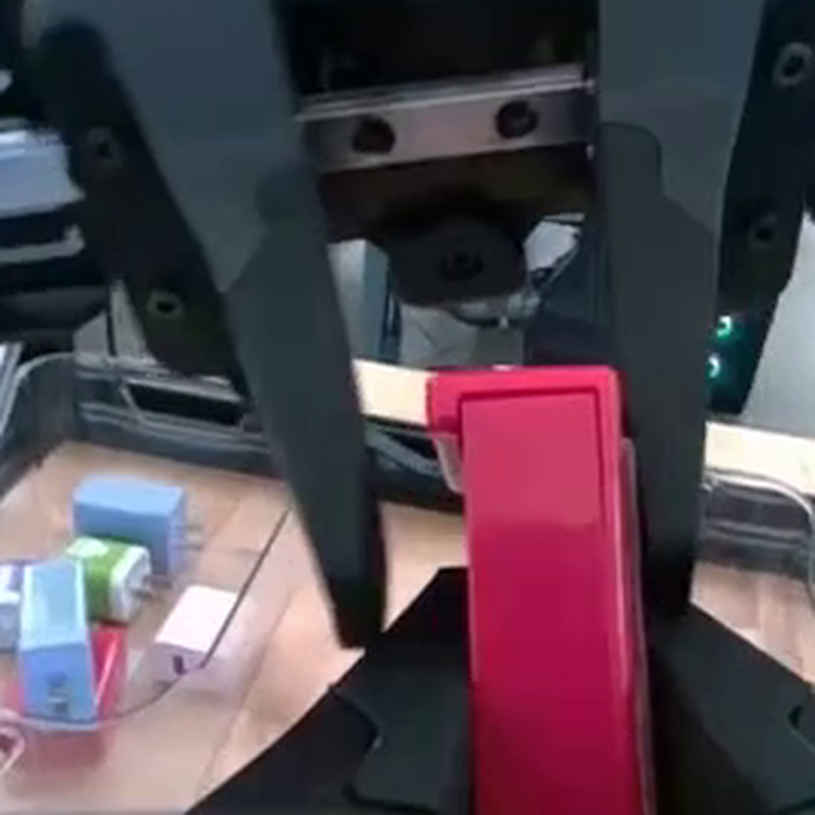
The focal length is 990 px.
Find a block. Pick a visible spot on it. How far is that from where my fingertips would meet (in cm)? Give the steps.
Where the fingertips would meet: at (554, 614), depth ≈ 10.9 cm
Block: at (129, 509), depth ≈ 52.9 cm
Forward = object depth − fingertip depth = 52.9 − 10.9 = 42.0 cm
Right of the fingertips ≈ -18.7 cm
Down from the fingertips ≈ 1.5 cm
Distance = √(forward² + right² + down²) = √(42.0² + (-18.7)² + 1.5²) = 46.0 cm
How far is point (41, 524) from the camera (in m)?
0.588
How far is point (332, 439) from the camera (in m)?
0.094
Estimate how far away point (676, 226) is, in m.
0.103
